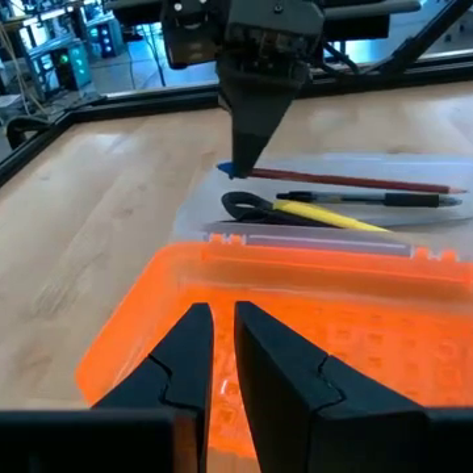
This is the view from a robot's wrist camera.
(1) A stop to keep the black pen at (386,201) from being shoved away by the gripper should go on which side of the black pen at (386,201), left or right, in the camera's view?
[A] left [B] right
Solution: [B]
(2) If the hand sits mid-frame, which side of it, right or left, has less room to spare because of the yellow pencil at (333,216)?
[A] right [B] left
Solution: [A]
